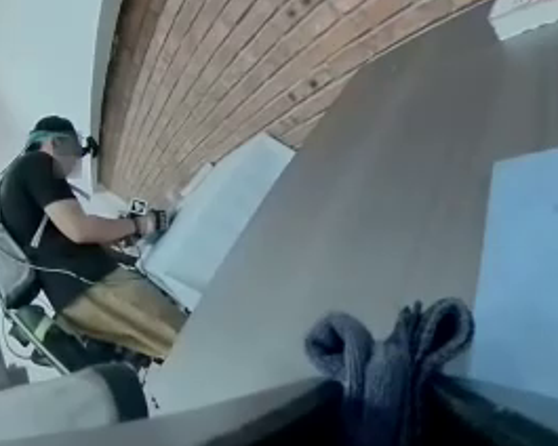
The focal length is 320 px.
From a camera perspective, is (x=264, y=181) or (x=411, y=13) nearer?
(x=411, y=13)

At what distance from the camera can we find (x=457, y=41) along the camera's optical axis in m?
0.400

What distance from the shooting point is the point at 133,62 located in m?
1.295

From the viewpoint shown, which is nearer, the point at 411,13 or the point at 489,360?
the point at 489,360

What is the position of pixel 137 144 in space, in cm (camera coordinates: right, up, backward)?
(-89.8, 48.1, -202.7)

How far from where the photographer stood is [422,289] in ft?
0.605

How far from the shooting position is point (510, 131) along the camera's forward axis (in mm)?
200

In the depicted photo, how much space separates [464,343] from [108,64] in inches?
69.23

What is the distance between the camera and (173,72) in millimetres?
1210

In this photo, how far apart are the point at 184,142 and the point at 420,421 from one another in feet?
5.588

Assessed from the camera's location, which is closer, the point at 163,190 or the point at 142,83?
the point at 142,83

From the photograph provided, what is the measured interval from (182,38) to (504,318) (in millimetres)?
1206

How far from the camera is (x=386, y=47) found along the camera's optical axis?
2.127 feet

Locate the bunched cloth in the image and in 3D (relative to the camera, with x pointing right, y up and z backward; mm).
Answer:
(394, 343), at (36, -40, -94)

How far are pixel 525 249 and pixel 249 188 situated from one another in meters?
1.019

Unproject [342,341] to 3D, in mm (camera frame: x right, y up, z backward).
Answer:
(19, -39, -100)

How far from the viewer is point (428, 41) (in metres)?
0.500

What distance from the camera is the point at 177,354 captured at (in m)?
0.453
